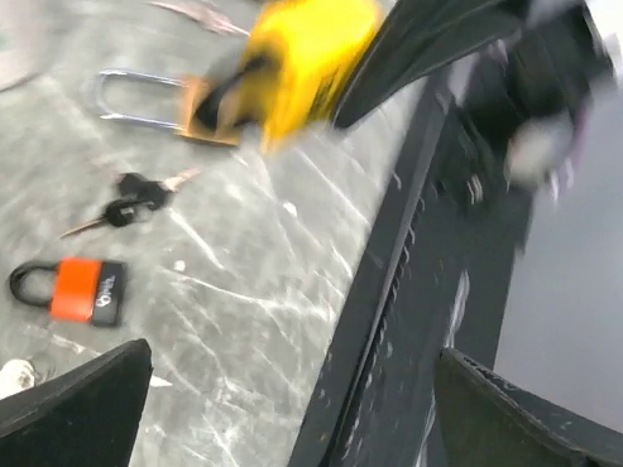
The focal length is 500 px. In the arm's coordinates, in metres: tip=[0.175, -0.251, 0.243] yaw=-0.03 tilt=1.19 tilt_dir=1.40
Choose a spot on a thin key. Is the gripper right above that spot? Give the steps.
Thin key: at (120, 212)
Spot straight below the gripper: (198, 405)
Offset right in the picture: about -0.069 m
Offset up in the picture: about 0.136 m
Picture right, in the arm's axes = (cos(yaw), sin(yaw)) = (cos(-0.03), sin(-0.03)) = (1.000, -0.030)
Picture up, in the arm's axes = (-sin(yaw), cos(yaw)) = (0.030, 1.000)
Move = offset right * picture right + offset up * picture up = -0.069 * (1.000, -0.030) + 0.136 * (0.030, 1.000) = (-0.065, 0.138) m
New position = tip + move = (0.175, -0.251) + (-0.065, 0.138) = (0.110, -0.113) m
Distance to move = sqrt((-0.065)^2 + 0.138^2) = 0.153 m
Lined up (within 0.02 m)? 0.153 >= 0.02, so no
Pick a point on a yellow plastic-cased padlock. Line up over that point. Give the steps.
Yellow plastic-cased padlock: at (317, 34)
Spot straight below the gripper: (198, 405)
Offset right in the picture: about -0.005 m (measured parallel to the ground, though from here the point appears right of the landing spot)
Offset up in the picture: about 0.090 m
Picture right, in the arm's axes = (cos(yaw), sin(yaw)) = (cos(-0.03), sin(-0.03)) = (1.000, -0.030)
Picture up, in the arm's axes = (-sin(yaw), cos(yaw)) = (0.030, 1.000)
Move = offset right * picture right + offset up * picture up = -0.005 * (1.000, -0.030) + 0.090 * (0.030, 1.000) = (-0.002, 0.090) m
New position = tip + move = (0.175, -0.251) + (-0.002, 0.090) = (0.173, -0.161) m
Distance to move = sqrt((-0.002)^2 + 0.090^2) = 0.090 m
Lined up before moving (within 0.02 m)? 0.090 >= 0.02, so no
